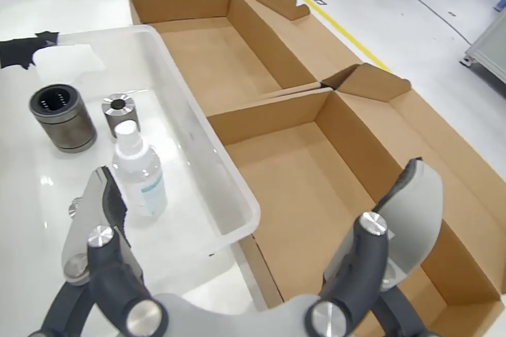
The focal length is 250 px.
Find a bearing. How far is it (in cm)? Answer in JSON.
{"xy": [61, 119], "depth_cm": 26.4}
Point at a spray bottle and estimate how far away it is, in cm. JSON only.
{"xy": [138, 172], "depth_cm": 20.9}
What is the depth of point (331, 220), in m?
0.32
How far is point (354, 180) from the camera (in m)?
0.37
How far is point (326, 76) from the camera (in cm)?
41.4
